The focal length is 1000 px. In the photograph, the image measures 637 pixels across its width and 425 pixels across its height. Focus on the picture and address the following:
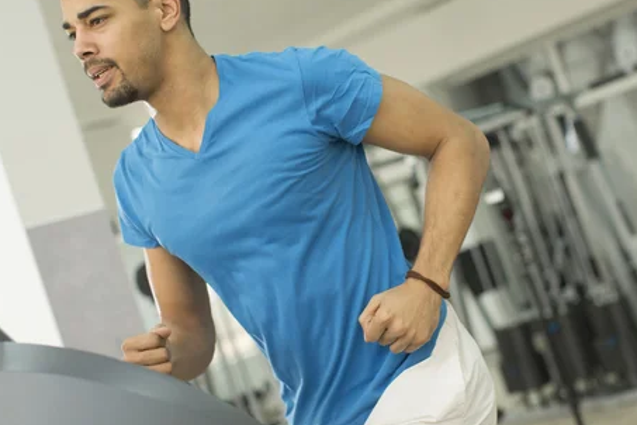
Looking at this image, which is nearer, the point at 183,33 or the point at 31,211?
the point at 183,33

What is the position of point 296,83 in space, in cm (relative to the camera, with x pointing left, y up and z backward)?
(3, 15, -116)

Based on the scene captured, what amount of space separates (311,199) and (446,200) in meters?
0.16

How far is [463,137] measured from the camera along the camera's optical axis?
1.19m

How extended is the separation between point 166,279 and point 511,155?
16.9 ft

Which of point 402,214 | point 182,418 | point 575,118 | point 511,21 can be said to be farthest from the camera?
point 402,214

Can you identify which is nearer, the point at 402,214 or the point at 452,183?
the point at 452,183

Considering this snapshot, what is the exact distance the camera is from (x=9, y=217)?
3.07 m

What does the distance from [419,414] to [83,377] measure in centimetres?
54

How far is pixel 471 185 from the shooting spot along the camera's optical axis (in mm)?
1174

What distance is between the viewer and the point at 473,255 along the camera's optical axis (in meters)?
6.38

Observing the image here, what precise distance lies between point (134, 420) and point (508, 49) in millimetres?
8369

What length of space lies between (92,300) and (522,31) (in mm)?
6052

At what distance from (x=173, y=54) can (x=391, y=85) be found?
0.26m

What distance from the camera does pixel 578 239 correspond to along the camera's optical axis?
21.4 feet

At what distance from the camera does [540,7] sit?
8.21 metres

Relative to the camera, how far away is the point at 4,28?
124 inches

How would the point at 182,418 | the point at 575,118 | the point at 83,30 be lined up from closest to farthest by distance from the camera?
the point at 182,418
the point at 83,30
the point at 575,118

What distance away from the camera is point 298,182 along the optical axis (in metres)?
1.13

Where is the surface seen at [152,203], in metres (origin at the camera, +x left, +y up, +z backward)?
(0.19, 0.01, -1.16)

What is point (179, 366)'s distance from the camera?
121 cm

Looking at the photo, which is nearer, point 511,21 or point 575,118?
point 575,118

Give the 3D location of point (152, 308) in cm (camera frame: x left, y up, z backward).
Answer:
(127, -74, -770)
